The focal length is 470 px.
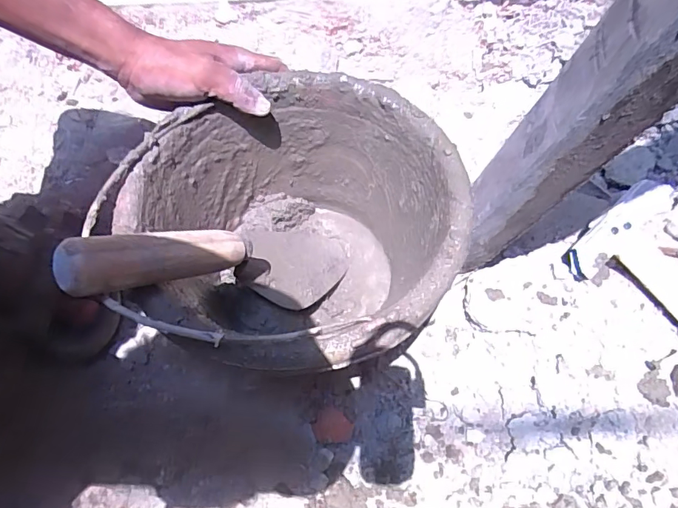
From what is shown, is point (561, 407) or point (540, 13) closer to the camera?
point (561, 407)

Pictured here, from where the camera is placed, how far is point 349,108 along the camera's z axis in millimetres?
409

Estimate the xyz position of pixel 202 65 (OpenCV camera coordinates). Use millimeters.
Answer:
(-102, -140, 354)

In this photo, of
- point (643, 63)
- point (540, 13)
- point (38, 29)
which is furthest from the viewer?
point (540, 13)

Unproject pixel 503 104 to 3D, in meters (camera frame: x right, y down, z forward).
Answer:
(0.207, -0.188, 0.598)

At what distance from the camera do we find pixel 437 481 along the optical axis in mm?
427

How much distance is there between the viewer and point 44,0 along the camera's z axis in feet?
1.082

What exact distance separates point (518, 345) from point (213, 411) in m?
0.290

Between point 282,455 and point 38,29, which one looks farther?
point 282,455

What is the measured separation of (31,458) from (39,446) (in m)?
0.011

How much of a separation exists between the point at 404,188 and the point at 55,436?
1.284 ft

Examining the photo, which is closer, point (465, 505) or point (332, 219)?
point (465, 505)

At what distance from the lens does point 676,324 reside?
46.5 cm

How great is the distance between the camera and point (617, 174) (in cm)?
52.4

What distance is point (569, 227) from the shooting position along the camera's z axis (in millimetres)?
511

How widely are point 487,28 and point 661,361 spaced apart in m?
0.460

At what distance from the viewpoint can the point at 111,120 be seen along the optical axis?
23.48 inches

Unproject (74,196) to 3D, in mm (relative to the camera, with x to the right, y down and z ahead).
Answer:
(-300, -65, 540)

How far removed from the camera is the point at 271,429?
424mm

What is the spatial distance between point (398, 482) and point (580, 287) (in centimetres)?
25.3

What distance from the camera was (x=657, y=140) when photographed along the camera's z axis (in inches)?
21.63

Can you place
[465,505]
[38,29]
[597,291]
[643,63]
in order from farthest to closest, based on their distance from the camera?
[597,291]
[465,505]
[38,29]
[643,63]

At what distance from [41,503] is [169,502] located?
4.32 inches
